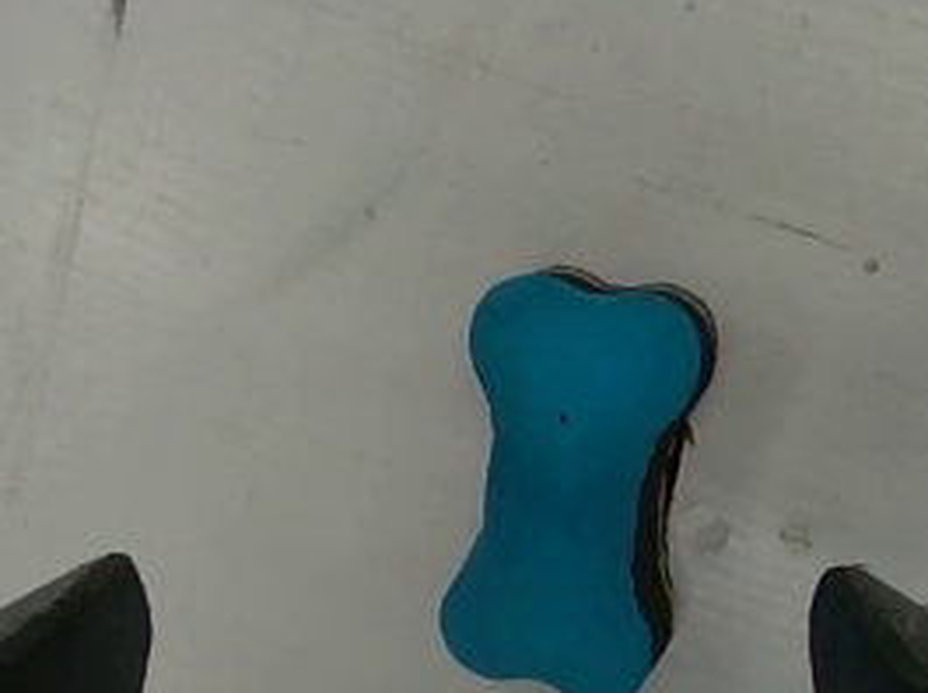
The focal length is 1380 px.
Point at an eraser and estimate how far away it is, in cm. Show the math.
Position in the image: (569, 481)
Endpoints: (539, 679), (603, 281)
Size in the image = √((603 - 539)² + (679 - 281)²) = 403 px
Actual size ≈ 7.0 cm
Distance from the camera = focal length × actual size / size in the image = 1380 × 7.0 / 403 = 24.0 cm
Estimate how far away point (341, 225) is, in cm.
25.5
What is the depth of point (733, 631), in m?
0.25
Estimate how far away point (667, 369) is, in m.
0.22
